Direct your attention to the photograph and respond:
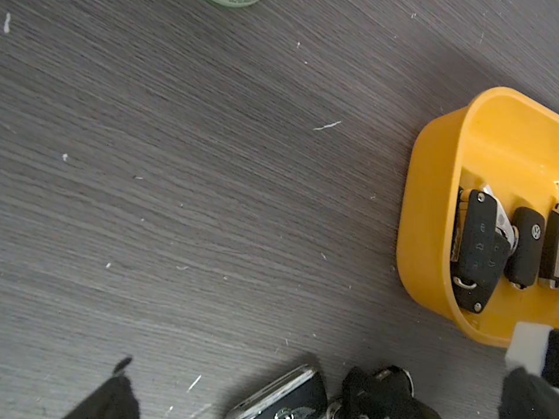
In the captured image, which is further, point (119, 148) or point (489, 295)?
point (489, 295)

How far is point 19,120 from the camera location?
209 millimetres

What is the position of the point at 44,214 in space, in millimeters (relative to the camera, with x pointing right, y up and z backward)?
(-119, -1, -213)

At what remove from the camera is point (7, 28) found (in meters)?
0.205

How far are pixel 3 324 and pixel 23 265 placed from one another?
27 millimetres

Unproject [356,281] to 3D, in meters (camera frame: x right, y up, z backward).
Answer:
(0.058, -0.048, -0.284)

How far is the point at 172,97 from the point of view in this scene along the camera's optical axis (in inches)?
9.30

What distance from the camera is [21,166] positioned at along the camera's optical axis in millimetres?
209

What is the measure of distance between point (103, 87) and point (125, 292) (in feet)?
0.350

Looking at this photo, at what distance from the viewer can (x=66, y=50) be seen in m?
0.216

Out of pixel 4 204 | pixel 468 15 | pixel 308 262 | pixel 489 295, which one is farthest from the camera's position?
pixel 468 15

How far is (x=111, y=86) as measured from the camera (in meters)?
0.224

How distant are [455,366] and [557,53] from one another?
324 mm

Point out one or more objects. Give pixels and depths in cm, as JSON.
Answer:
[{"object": "yellow-orange storage box", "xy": [430, 179], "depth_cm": 26.1}]

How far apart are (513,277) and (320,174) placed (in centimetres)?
19.7

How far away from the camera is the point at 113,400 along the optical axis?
0.095m

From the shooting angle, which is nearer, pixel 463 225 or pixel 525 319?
pixel 463 225

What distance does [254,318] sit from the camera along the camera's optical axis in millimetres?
255
